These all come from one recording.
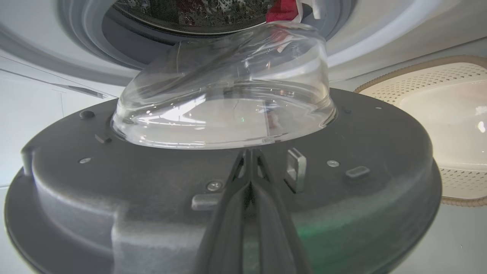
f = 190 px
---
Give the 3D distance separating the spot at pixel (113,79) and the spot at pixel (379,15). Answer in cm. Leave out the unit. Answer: 40.3
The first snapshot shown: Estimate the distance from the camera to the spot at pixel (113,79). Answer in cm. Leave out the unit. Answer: 33.8
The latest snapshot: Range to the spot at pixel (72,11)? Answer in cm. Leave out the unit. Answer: 17.5
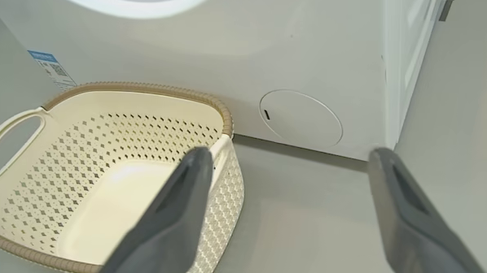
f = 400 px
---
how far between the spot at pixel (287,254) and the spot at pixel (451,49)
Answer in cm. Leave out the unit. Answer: 45.1
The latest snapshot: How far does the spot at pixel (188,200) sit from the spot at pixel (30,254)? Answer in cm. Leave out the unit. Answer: 38.7
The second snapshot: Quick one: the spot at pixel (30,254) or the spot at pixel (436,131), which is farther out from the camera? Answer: spot at pixel (436,131)
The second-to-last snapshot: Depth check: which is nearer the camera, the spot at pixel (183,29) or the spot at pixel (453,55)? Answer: spot at pixel (453,55)
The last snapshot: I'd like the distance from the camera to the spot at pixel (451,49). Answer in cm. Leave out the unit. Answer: 66.3
